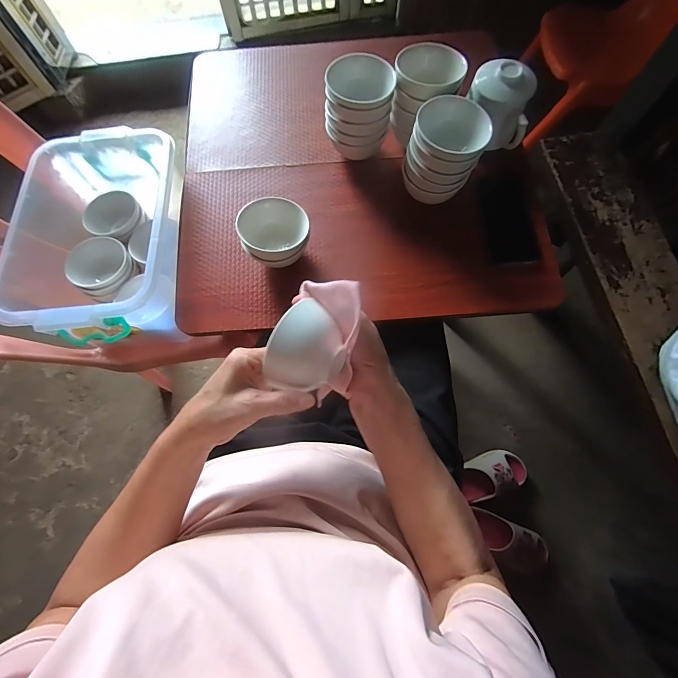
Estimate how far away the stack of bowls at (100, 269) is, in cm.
62.4
